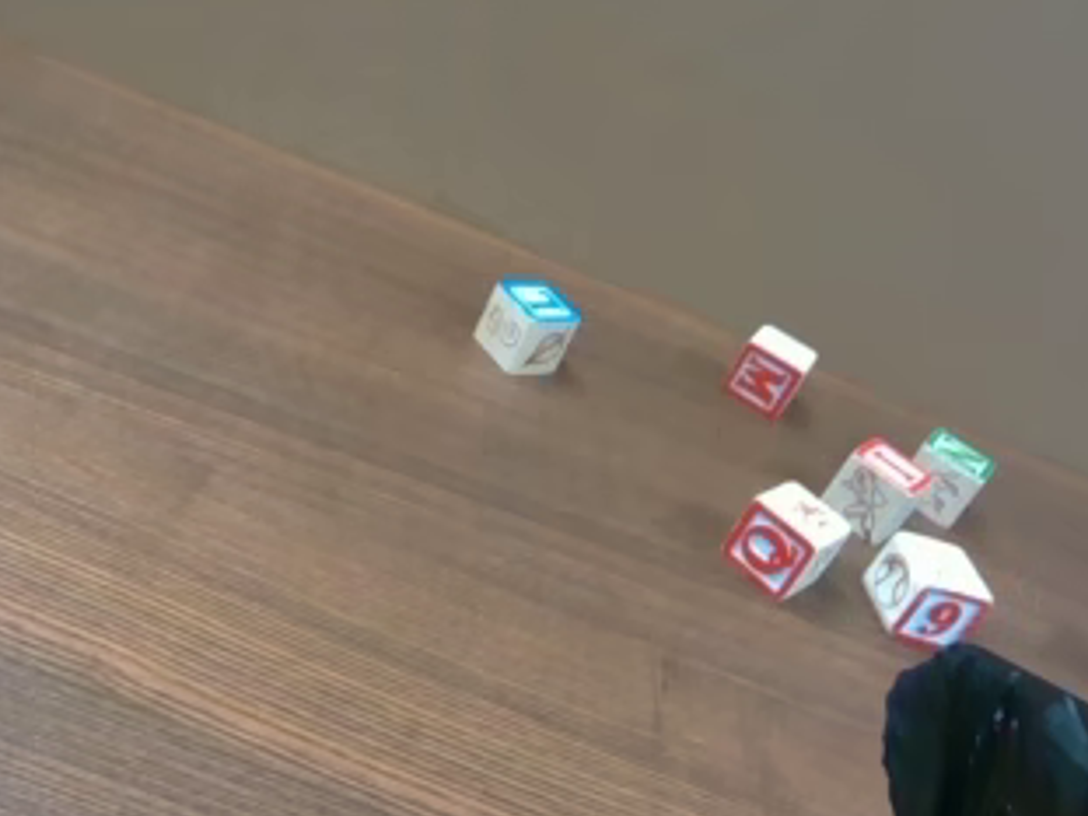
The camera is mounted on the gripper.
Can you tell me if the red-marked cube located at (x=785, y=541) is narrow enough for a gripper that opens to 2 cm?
no
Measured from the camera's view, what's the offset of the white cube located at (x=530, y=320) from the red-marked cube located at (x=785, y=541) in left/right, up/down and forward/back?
8.6 cm left, 8.2 cm up and 7.2 cm forward
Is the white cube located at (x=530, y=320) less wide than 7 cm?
yes
